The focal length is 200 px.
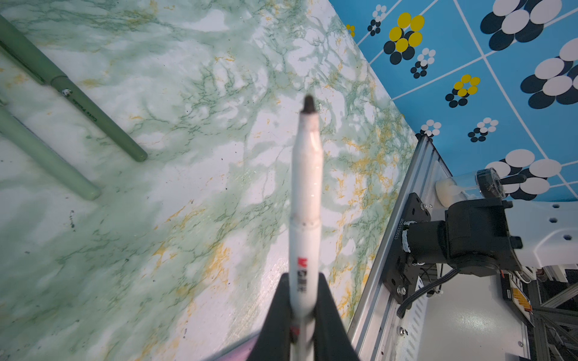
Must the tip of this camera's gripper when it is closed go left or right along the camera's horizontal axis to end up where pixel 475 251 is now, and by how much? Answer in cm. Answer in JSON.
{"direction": "right", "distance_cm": 22.8}

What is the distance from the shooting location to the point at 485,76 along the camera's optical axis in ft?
1.427

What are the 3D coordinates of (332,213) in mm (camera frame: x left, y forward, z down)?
(-45, 293, 62)

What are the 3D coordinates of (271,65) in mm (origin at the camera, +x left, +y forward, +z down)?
(46, 306, -144)

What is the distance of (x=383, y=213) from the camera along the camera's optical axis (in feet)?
1.185

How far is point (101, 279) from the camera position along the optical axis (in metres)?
0.149

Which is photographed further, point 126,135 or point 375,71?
point 375,71

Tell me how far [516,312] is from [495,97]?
1.801 ft

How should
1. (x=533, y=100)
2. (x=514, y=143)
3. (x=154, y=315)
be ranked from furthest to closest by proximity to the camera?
(x=514, y=143), (x=533, y=100), (x=154, y=315)

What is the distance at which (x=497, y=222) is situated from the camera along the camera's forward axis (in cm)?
25.9

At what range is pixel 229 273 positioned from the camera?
0.648 feet

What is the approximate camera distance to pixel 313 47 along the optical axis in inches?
14.96

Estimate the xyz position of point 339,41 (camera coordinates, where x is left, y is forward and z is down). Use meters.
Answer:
(-0.080, 0.439, -0.255)

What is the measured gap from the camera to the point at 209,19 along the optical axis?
26.6 cm

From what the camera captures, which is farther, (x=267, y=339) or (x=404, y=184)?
(x=404, y=184)

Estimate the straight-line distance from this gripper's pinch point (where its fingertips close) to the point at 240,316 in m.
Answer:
0.140

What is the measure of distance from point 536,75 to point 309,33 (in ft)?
1.477

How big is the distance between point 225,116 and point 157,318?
18.9cm

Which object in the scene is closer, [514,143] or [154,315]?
[154,315]

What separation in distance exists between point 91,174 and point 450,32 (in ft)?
2.023

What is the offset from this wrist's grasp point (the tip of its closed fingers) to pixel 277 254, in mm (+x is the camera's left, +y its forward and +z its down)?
(27, 135, 41)

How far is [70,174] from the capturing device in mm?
149

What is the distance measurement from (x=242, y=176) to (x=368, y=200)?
21.9 cm

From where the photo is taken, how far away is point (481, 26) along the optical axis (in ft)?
1.315

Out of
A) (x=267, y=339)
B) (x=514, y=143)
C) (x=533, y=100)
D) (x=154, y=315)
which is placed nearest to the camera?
(x=267, y=339)

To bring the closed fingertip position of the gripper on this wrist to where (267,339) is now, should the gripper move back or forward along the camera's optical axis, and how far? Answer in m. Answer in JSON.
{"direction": "back", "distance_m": 0.035}

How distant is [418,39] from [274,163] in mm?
453
